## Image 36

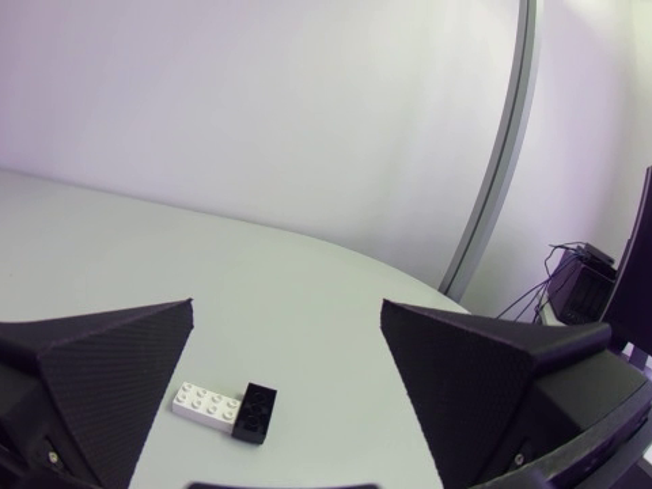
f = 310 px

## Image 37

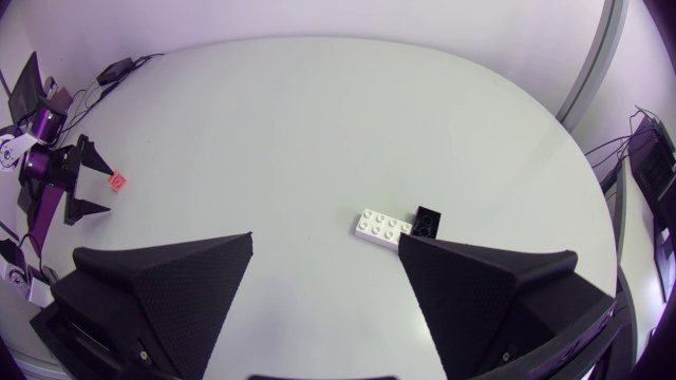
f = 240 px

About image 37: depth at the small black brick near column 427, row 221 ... 27.2 centimetres
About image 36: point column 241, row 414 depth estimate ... 25.7 centimetres
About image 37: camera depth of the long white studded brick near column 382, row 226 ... 27.3 centimetres
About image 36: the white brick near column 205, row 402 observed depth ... 25.5 centimetres
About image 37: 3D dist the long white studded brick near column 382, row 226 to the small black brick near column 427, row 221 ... 5.6 centimetres
